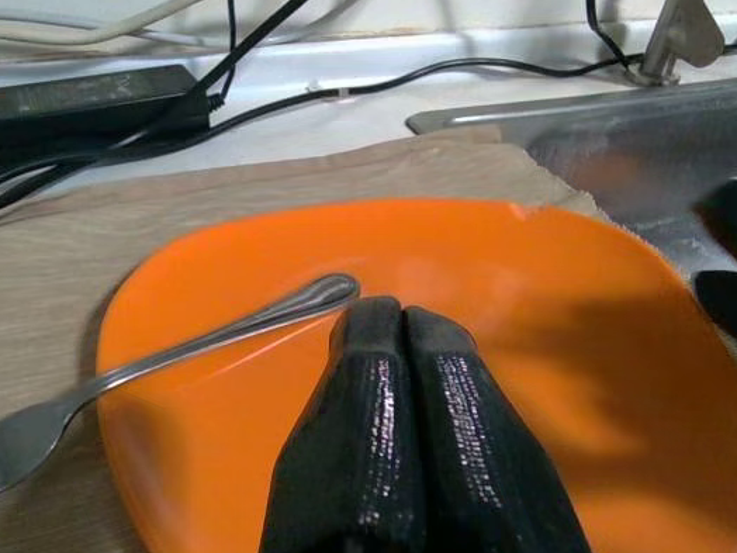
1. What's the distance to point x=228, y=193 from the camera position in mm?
312 millimeters
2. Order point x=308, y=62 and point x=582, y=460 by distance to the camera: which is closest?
point x=582, y=460
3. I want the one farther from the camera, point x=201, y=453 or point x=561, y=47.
point x=561, y=47
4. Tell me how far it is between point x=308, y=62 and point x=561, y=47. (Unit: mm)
241 millimeters
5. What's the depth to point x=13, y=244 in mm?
256 millimeters
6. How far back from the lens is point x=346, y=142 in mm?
386 millimeters
